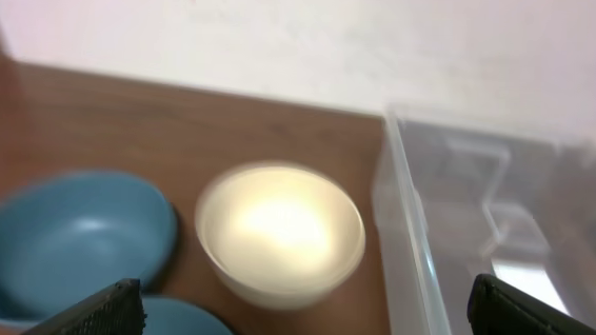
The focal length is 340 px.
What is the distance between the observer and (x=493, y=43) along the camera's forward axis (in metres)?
0.590

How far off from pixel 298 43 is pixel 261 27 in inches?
2.72

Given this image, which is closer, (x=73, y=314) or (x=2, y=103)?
(x=73, y=314)

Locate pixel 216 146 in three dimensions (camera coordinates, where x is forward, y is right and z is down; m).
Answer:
(0.537, -0.128, -0.032)

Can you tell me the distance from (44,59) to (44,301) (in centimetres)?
53.6

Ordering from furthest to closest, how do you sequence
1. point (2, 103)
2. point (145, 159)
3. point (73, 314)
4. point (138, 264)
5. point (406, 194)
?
1. point (2, 103)
2. point (145, 159)
3. point (138, 264)
4. point (406, 194)
5. point (73, 314)

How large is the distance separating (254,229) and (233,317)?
0.112 meters

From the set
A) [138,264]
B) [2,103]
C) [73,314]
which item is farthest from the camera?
[2,103]

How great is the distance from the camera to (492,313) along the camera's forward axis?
0.083 metres

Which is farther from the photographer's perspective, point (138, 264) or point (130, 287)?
point (138, 264)

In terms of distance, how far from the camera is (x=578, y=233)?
1.338 feet

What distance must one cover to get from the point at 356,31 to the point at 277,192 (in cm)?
33.6

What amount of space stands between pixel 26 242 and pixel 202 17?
0.430 meters

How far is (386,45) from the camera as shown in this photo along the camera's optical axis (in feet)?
1.980

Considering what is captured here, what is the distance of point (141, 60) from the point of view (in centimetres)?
64.4

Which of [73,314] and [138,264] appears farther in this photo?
[138,264]

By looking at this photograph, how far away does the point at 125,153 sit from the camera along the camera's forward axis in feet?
1.624

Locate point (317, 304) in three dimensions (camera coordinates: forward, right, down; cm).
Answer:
(35.6, 2.0, 14.4)

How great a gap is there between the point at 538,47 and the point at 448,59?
150 millimetres

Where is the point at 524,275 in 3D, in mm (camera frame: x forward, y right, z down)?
(415, 280, 133)

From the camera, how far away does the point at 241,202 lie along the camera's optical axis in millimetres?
410

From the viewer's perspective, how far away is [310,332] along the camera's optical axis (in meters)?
0.332

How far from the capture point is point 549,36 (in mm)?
576
